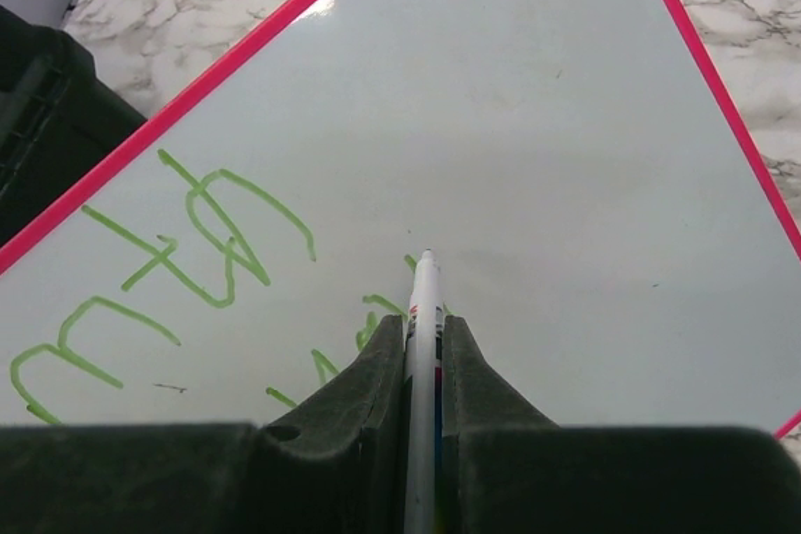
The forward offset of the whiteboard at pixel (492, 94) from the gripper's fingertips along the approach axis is 9 centimetres.
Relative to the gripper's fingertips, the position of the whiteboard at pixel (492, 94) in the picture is higher.
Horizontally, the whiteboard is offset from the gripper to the right.
